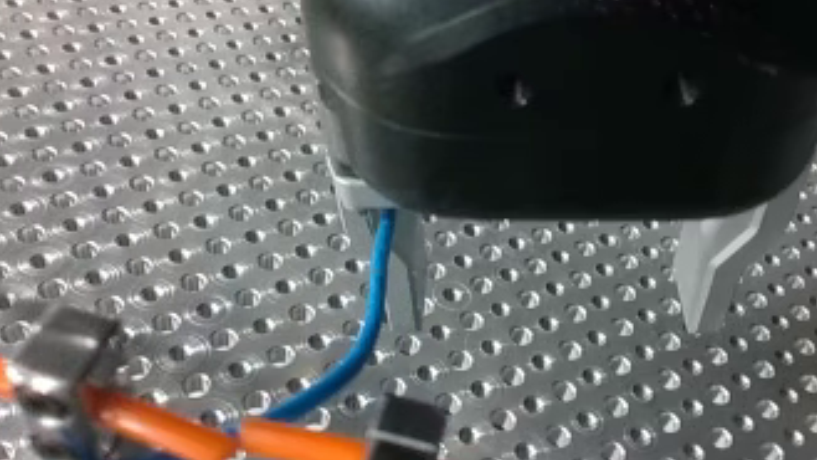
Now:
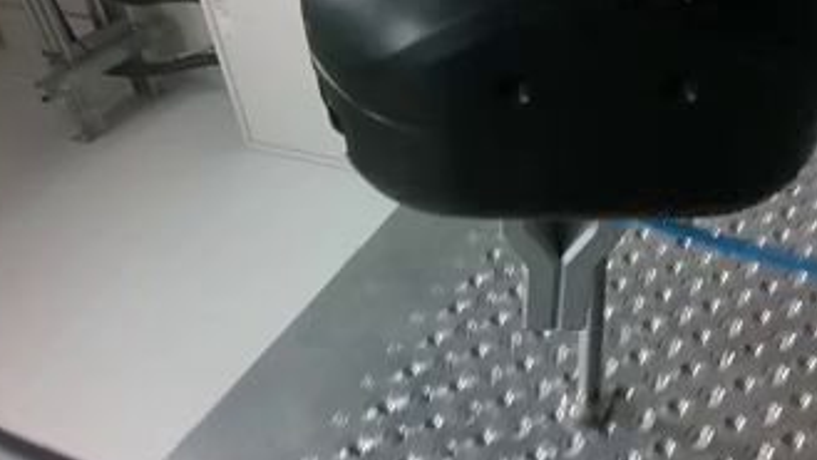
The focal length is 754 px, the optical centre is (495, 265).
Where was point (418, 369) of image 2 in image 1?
out of view
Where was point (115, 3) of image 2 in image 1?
out of view
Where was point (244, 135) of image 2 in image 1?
out of view
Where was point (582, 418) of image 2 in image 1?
out of view
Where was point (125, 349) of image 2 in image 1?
out of view
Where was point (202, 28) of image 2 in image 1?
out of view
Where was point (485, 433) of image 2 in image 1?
out of view
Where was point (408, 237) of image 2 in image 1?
out of view
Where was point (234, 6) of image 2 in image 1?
out of view
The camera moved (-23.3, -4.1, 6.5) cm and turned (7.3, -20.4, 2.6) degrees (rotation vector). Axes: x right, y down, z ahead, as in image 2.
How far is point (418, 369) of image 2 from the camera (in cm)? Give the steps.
In image 1: out of view, so can't triangulate
Depth by eye ≈ 30.0 cm
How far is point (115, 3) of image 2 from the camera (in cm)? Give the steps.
In image 1: out of view, so can't triangulate
Depth by eye ≈ 188.9 cm
